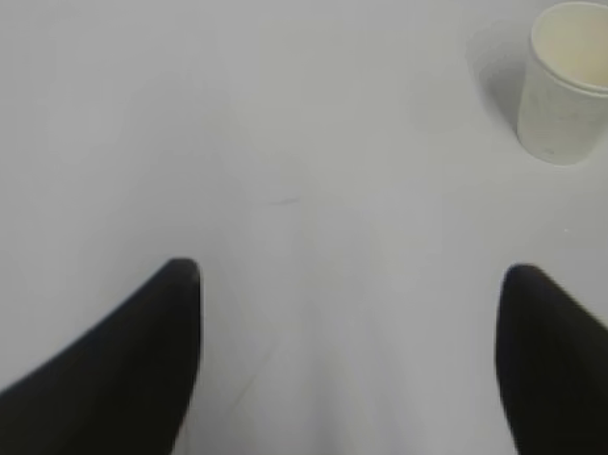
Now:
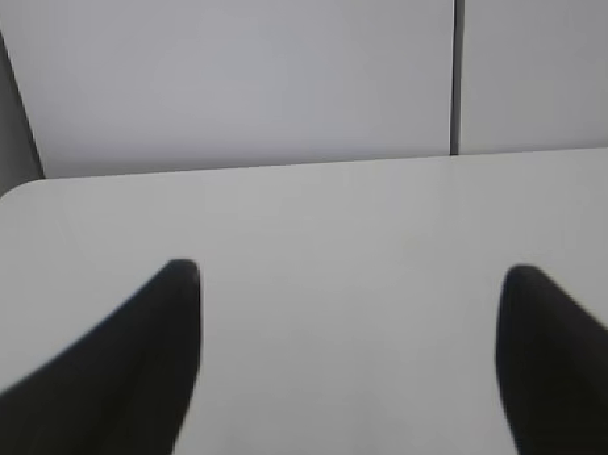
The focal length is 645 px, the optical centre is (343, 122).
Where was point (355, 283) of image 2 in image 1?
out of view
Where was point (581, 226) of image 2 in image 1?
out of view
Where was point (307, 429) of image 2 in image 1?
[211, 47]
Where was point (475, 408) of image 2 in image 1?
[329, 28]
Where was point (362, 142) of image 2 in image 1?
out of view
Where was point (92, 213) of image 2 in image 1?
out of view
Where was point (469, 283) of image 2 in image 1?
out of view
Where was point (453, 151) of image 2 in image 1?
out of view
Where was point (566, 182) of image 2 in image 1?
out of view
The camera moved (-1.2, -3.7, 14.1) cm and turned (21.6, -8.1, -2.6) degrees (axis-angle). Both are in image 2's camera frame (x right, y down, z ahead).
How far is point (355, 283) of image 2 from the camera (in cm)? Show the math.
Match in image 1: out of view, so can't triangulate
Estimated depth ≈ 45.0 cm
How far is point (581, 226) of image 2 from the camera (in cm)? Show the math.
Match in image 1: out of view, so can't triangulate
Estimated depth ≈ 49.3 cm
